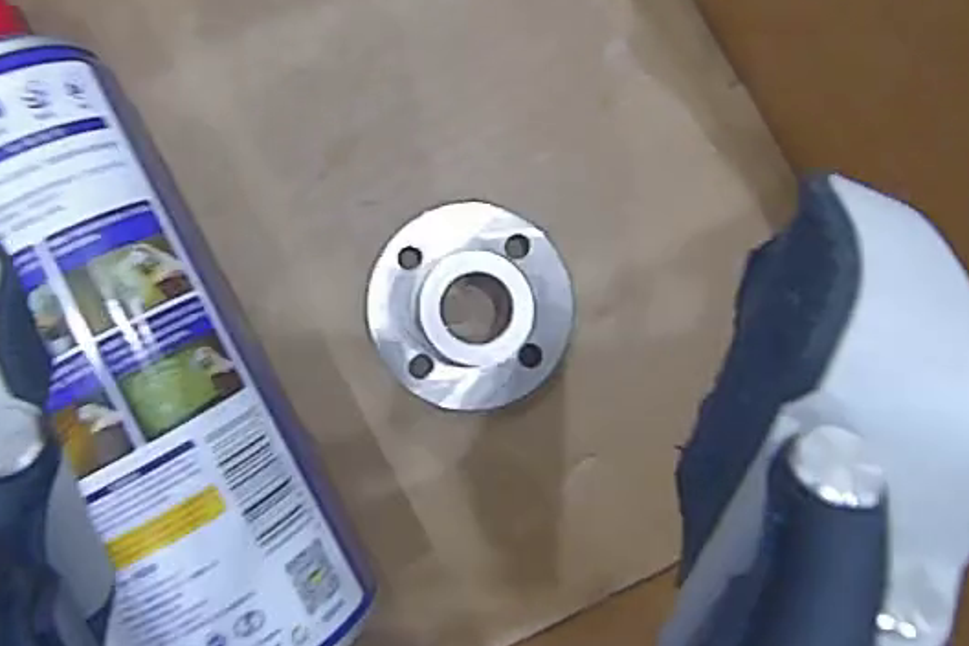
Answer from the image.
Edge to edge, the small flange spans 6 cm.
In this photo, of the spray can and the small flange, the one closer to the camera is the spray can.
